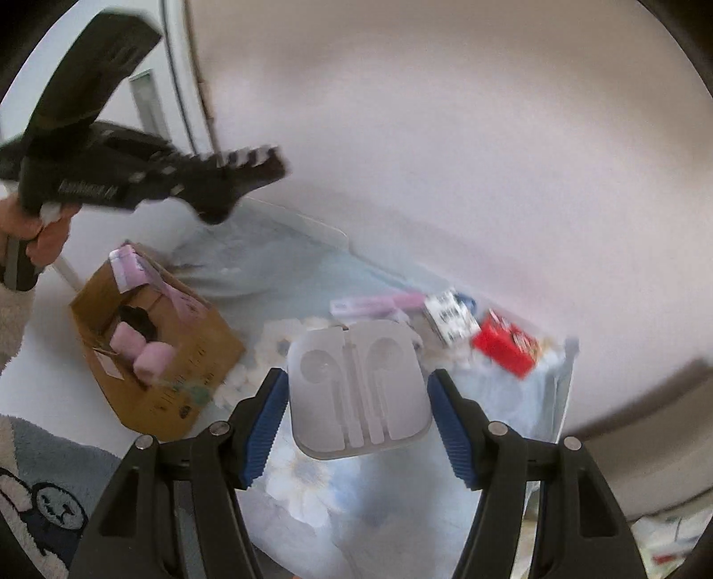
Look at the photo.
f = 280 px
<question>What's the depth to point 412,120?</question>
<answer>about 23.7 cm</answer>
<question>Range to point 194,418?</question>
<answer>about 27.2 cm</answer>
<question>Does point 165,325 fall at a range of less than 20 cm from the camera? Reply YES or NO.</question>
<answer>NO</answer>
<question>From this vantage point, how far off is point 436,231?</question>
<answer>about 32.4 cm</answer>
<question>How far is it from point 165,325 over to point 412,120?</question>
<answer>about 45.9 cm</answer>
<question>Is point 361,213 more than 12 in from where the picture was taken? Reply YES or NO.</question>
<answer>YES</answer>
